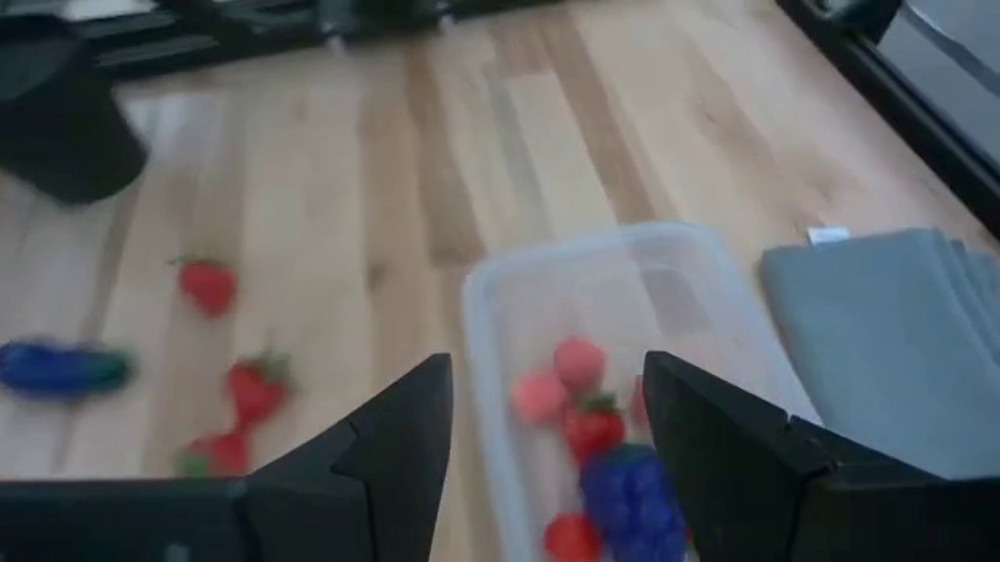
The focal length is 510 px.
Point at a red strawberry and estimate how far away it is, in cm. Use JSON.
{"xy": [207, 280], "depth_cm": 31.8}
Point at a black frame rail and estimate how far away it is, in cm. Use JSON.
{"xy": [846, 28], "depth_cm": 42.4}
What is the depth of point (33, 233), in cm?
38.5
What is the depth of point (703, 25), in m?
0.467
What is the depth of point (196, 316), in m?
0.334
